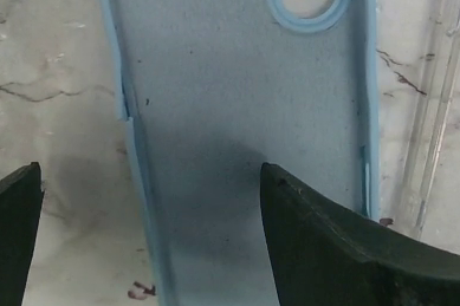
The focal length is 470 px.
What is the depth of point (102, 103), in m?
0.154
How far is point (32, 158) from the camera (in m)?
0.162
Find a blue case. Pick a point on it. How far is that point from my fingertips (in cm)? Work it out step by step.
Where the fingertips would meet: at (148, 177), depth ≈ 14.9 cm
Blue case: at (232, 83), depth ≈ 14.8 cm
Ahead = object depth − fingertip depth = 14.8 − 14.9 = -0.1 cm
Right of the fingertips ≈ 2.7 cm
Down from the fingertips ≈ -3.0 cm
Distance = √(ahead² + right² + down²) = √((-0.1)² + 2.7² + (-3.0)²) = 4.0 cm
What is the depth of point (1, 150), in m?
0.162
